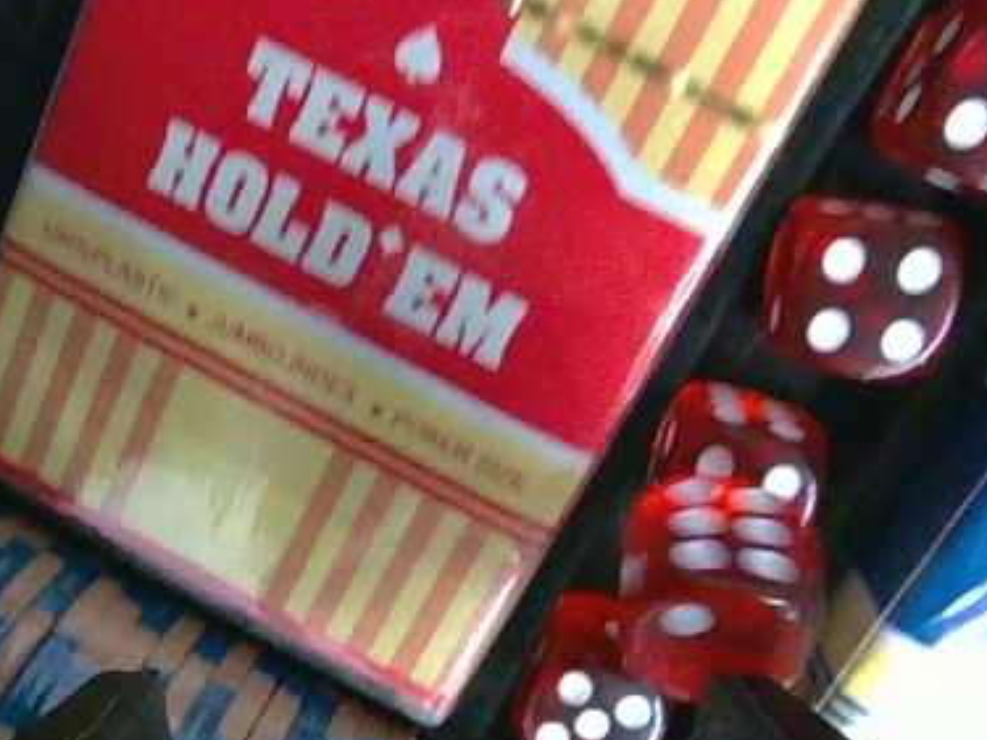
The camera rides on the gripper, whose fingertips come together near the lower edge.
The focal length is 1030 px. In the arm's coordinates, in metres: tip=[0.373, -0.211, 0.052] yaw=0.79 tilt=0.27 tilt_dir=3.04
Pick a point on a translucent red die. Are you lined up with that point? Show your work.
Translucent red die: at (861, 277)
Spot straight below the gripper: (457, 656)
Gap right in the image ≈ 0.038 m
Gap up in the image ≈ 0.041 m
Image right, in the arm's axes = (cos(yaw), sin(yaw)) = (cos(0.79), sin(0.79)) = (0.704, 0.710)
Image up, in the arm's axes = (-sin(yaw), cos(yaw)) = (-0.710, 0.704)
Move = gap right × image right + gap up × image up = 0.038 × (0.704, 0.710) + 0.041 × (-0.710, 0.704) = (-0.002, 0.056) m
Target = tip + move = (0.373, -0.211) + (-0.002, 0.056) = (0.371, -0.155) m
Distance to move = √((-0.002)² + 0.056²) = 0.056 m
Lined up (within 0.02 m)? 0.056 ≥ 0.02, so no
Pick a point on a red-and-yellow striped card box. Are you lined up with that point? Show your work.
Red-and-yellow striped card box: at (464, 22)
Spot straight below the gripper: (457, 656)
Gap right in the image ≈ 0.001 m
Gap up in the image ≈ 0.064 m
Image right, in the arm's axes = (cos(yaw), sin(yaw)) = (cos(0.79), sin(0.79)) = (0.704, 0.710)
Image up, in the arm's axes = (-sin(yaw), cos(yaw)) = (-0.710, 0.704)
Move = gap right × image right + gap up × image up = 0.001 × (0.704, 0.710) + 0.064 × (-0.710, 0.704) = (-0.045, 0.046) m
Target = tip + move = (0.373, -0.211) + (-0.045, 0.046) = (0.328, -0.165) m
Distance to move = √((-0.045)² + 0.046²) = 0.064 m
Lined up (within 0.02 m)? 0.064 ≥ 0.02, so no
